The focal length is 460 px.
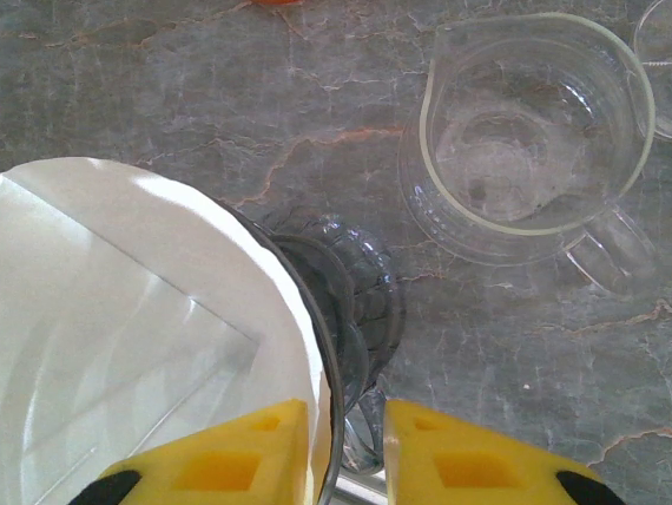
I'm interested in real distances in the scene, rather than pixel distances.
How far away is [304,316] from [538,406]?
0.212 metres

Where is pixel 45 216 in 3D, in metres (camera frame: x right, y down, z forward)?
(-0.066, -0.008, 0.106)

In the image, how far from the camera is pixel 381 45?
0.262 meters

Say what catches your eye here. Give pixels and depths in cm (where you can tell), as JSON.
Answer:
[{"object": "dripper", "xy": [358, 313]}, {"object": "clear glass server", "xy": [524, 135]}, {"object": "filter", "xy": [117, 323], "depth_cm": 12.6}]

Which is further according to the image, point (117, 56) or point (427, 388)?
point (117, 56)

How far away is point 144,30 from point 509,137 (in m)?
0.238

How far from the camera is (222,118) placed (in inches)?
11.27

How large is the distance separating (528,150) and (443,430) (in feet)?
0.686

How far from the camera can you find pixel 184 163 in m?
0.293

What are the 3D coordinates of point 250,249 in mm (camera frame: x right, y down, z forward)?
(-17, -1, 91)

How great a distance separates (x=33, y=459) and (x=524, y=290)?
0.225 meters

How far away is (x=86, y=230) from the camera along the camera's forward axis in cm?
11.1

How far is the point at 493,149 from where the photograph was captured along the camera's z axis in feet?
0.822

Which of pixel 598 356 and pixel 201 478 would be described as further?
pixel 598 356

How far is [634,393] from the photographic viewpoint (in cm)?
23.9

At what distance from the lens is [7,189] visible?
0.328 feet

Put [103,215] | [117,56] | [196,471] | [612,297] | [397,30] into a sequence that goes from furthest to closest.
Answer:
[117,56]
[397,30]
[612,297]
[103,215]
[196,471]

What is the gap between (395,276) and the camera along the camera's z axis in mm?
264
